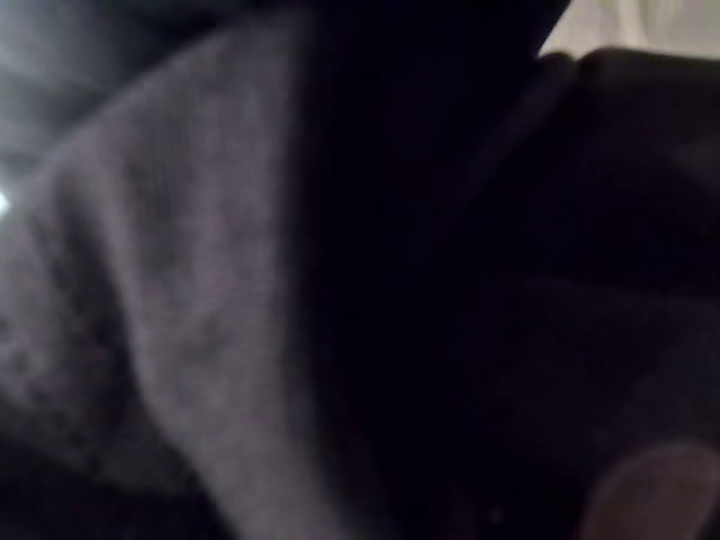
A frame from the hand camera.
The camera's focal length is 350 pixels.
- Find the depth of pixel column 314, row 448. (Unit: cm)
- ~4.9 cm
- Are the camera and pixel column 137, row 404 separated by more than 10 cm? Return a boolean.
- False
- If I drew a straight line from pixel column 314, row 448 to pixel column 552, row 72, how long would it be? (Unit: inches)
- ~3.0 in
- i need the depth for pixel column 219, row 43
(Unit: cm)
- ~6.4 cm
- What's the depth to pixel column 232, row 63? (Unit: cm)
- ~6.3 cm
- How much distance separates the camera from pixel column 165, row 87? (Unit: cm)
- ~6.4 cm
